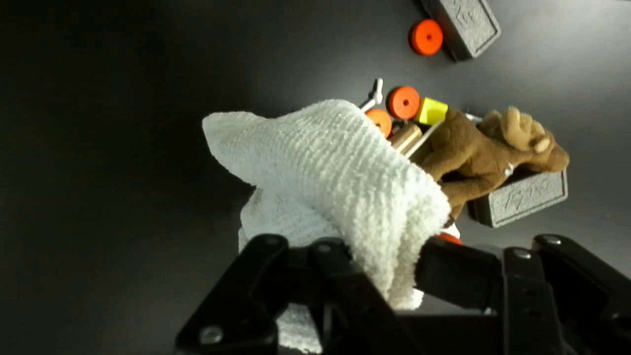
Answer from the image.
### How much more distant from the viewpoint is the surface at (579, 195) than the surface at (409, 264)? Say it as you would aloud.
Forty centimetres.

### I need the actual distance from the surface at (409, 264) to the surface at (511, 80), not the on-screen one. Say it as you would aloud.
Forty-two centimetres.

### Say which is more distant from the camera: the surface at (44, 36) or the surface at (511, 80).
The surface at (511, 80).

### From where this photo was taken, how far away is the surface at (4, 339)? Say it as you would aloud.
Thirty-five centimetres.

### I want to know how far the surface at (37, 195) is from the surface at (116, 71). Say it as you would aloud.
Fourteen centimetres.

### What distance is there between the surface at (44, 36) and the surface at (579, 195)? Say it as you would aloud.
Sixty-eight centimetres.

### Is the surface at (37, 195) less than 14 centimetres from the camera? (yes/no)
No.

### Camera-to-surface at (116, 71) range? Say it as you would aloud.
Thirty-four centimetres.

